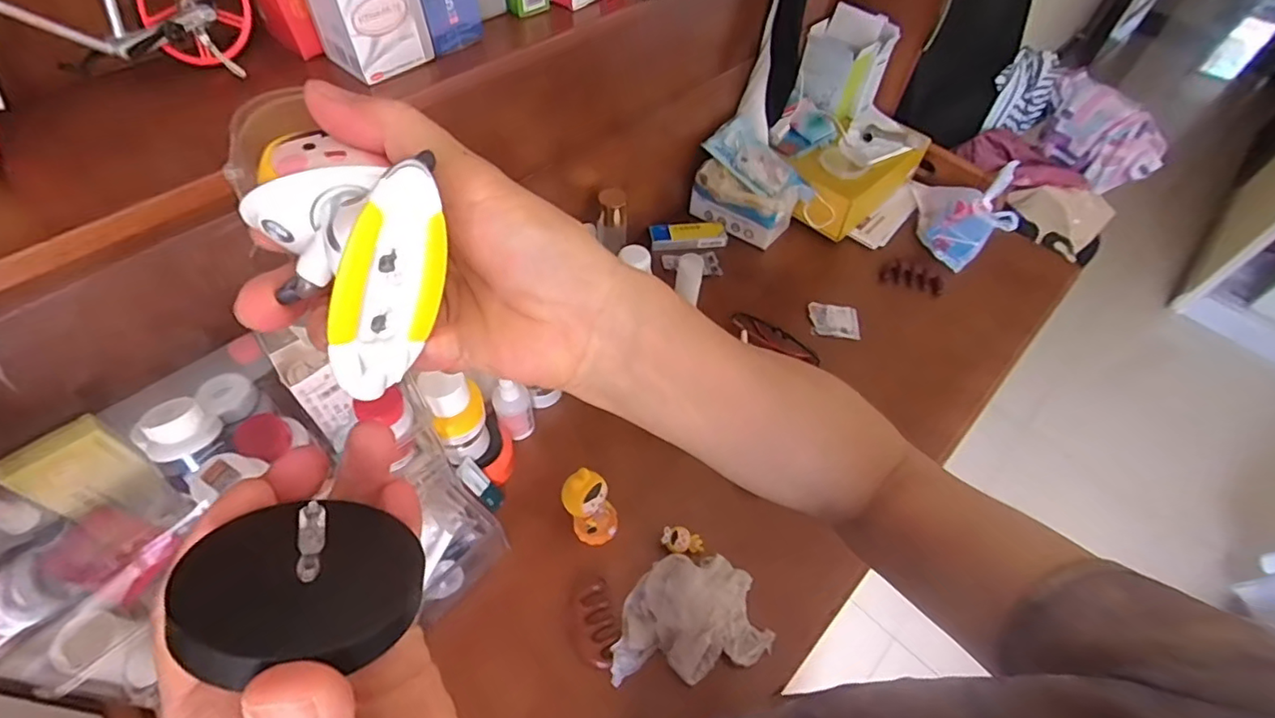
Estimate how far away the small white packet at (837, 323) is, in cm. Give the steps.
Opposite edges: (808, 317), (859, 324)
Physical size ≈ 8.1 cm
Size in pixels = √((859 − 808)² + (324 − 317)²) = 51 px
Focal length ≈ 570 px
Distance from the camera = focal length × physical size ÷ size in pixels = 570 × 8.1 ÷ 51 = 90.5 cm
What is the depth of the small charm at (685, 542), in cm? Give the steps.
Opposite edges: (660, 539), (704, 544)
Physical size ≈ 5.2 cm
Size in pixels = √((704 − 660)² + (544 − 539)²) = 44 px
Distance from the camera = focal length × physical size ÷ size in pixels = 570 × 5.2 ÷ 44 = 67.4 cm
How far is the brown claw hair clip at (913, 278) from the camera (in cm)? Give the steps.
Opposite edges: (880, 267), (945, 285)
Physical size ≈ 11.0 cm
Size in pixels = √((945 − 880)² + (285 − 267)²) = 67 px
Distance from the camera = focal length × physical size ÷ size in pixels = 570 × 11.0 ÷ 67 = 93.6 cm
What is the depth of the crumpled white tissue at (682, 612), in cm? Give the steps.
Opposite edges: (611, 646), (773, 646)
Physical size ≈ 17.3 cm
Size in pixels = 773 − 611 = 162 px
Distance from the camera = focal length × physical size ÷ size in pixels = 570 × 17.3 ÷ 162 = 60.9 cm
